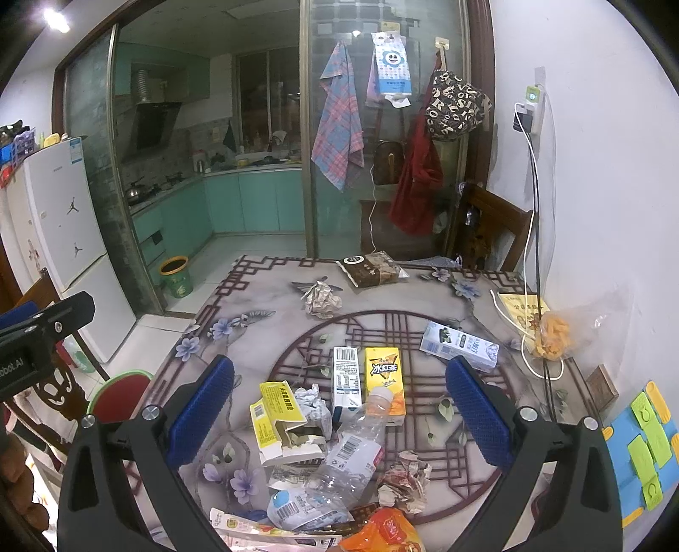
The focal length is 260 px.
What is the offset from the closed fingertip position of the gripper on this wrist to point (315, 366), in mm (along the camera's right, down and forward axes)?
(-45, 106, 318)

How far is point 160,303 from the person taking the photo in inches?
64.73

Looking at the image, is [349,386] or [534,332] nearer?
[349,386]

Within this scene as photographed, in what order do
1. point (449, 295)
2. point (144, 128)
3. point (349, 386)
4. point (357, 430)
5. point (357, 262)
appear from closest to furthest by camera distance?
point (357, 430), point (349, 386), point (449, 295), point (357, 262), point (144, 128)

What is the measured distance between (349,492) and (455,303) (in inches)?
19.37

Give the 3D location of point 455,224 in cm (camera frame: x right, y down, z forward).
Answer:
(50.4, -26.8, 104.2)

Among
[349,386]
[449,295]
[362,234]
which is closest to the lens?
[349,386]

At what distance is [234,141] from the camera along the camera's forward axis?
8.709ft

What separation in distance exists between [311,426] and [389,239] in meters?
1.004

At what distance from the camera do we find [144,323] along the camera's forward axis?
1570mm

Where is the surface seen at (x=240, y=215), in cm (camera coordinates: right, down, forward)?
(-110.1, -78.0, 266.3)

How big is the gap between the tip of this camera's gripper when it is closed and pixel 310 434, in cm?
24.5

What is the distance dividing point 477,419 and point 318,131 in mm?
1098

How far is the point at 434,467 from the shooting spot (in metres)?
0.283

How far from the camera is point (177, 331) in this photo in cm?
152.6

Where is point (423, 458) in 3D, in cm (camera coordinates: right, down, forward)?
(11.8, 24.4, 29.7)

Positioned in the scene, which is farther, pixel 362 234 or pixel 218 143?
pixel 218 143

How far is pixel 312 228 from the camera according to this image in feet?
3.980

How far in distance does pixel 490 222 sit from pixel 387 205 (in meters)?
0.463

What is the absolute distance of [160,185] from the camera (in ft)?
6.361

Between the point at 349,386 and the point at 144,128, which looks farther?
the point at 144,128

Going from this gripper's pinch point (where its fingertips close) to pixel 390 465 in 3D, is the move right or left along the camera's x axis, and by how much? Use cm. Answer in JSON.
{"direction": "right", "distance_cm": 6.8}

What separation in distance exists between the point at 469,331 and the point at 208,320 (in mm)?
581

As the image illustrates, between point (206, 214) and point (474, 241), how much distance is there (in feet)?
8.814

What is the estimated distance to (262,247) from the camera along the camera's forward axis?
252.4cm

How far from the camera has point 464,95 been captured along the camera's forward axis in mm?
668

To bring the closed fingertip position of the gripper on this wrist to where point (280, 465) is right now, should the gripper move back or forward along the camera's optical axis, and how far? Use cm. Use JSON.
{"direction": "forward", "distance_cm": 13.0}
